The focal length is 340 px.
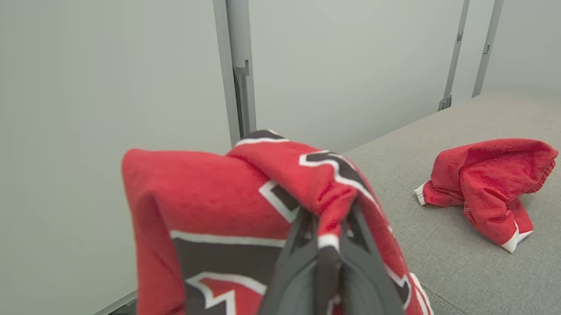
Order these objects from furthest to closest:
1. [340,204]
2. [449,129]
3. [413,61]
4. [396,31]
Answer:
[413,61], [396,31], [449,129], [340,204]

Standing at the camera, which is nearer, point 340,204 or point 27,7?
point 340,204

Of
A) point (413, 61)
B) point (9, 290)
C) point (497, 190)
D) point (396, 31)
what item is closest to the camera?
point (497, 190)

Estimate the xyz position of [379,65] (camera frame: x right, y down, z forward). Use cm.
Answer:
(32.6, -30.4, 107.0)

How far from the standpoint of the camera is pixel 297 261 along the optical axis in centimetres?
7.3

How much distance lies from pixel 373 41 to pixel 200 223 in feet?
3.39

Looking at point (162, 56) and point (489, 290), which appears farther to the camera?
point (162, 56)

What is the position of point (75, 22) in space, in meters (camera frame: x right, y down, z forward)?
(-0.293, -0.195, 0.540)

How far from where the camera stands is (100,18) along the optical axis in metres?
0.56

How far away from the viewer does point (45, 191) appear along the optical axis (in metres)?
0.58

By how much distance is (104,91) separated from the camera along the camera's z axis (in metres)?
0.59

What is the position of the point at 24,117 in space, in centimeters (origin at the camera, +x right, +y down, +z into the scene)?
(-36.4, -5.6, 53.7)

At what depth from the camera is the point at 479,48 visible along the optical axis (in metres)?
1.33

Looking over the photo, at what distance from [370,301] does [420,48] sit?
1.33 m

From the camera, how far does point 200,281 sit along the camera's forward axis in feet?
0.34

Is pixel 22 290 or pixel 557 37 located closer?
pixel 22 290

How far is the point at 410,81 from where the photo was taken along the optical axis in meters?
1.24

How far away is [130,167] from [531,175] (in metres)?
0.46

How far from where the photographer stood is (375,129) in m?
1.19

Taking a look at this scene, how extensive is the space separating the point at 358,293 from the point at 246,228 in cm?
4.5

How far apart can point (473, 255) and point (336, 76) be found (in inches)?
26.90

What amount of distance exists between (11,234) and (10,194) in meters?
0.07

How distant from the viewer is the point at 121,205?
666 millimetres
